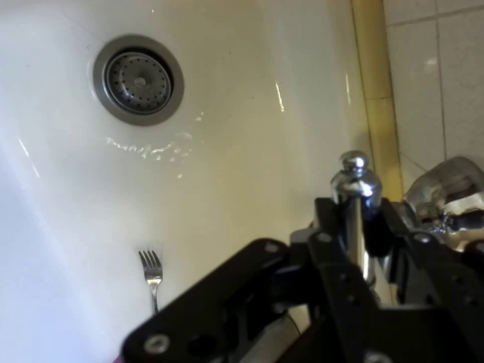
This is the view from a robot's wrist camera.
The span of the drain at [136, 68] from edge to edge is 11.7 cm.
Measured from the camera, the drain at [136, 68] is 49.9 cm away.
